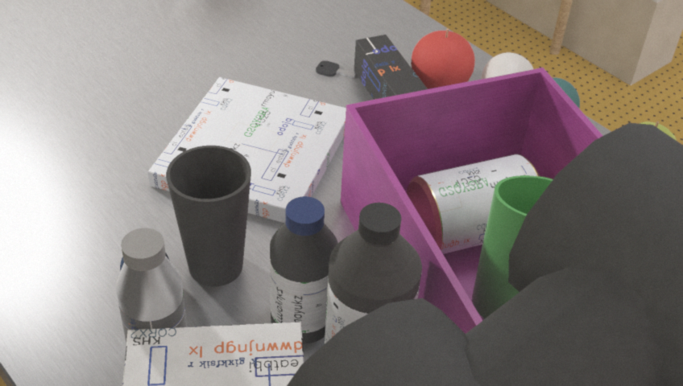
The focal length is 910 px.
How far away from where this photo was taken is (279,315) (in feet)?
2.460

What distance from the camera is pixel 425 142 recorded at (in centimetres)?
86.8

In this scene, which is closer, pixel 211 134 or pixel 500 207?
pixel 500 207

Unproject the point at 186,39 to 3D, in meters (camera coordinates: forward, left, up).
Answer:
(1.083, 0.185, 0.183)

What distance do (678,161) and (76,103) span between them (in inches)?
29.08

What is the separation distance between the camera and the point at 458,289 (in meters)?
0.656

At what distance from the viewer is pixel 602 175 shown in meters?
0.391

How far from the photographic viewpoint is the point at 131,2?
3.734 ft

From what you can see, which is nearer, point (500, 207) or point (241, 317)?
point (500, 207)

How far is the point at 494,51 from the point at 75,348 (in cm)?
199.1

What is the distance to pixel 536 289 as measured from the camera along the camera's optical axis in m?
0.390

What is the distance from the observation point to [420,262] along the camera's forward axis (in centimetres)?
67.9

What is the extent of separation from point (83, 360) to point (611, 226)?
1.642 feet

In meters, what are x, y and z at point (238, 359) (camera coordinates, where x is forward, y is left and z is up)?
(0.654, 0.074, -0.120)

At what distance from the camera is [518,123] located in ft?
2.940

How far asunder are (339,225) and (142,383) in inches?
11.36

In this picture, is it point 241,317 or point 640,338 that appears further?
point 241,317
